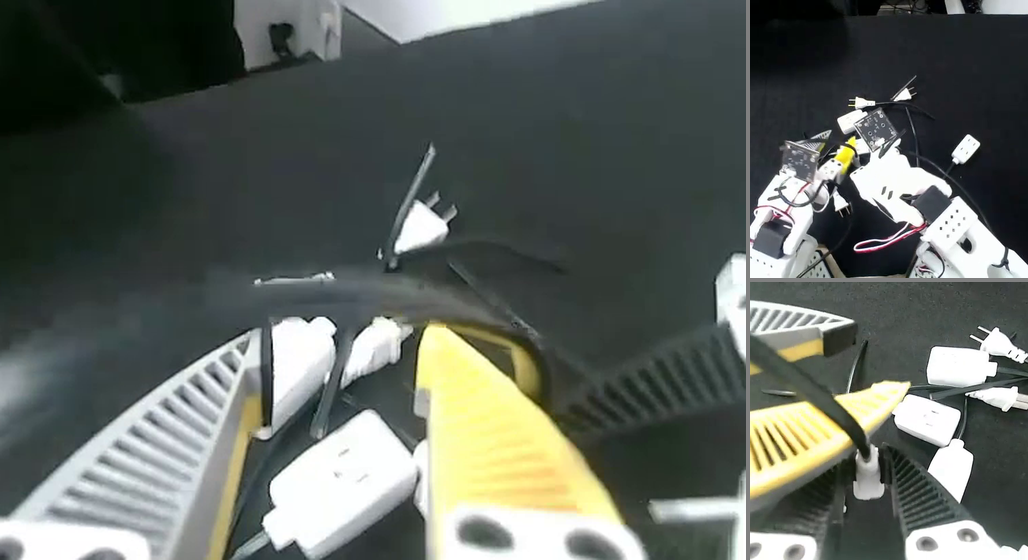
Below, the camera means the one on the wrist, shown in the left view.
What's the end-to-end length of the socket at pixel 340,480, in inches? Roughly 2.3 inches.
The socket at pixel 340,480 is how far from the camera, in inches? Roughly 8.8 inches.
